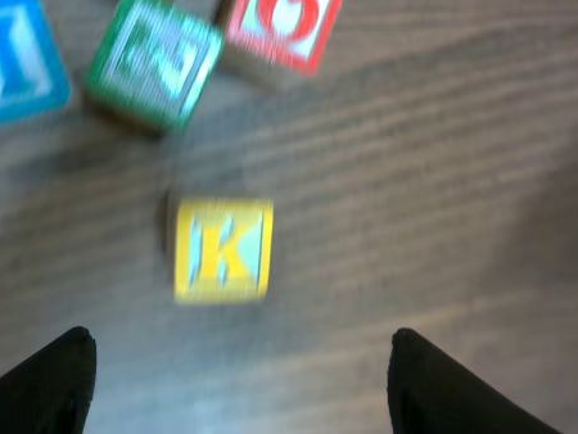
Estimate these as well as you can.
Which is closer to your fingertips, the yellow block at (x=222, y=226) or the green-faced block at (x=162, y=46)?
Answer: the yellow block
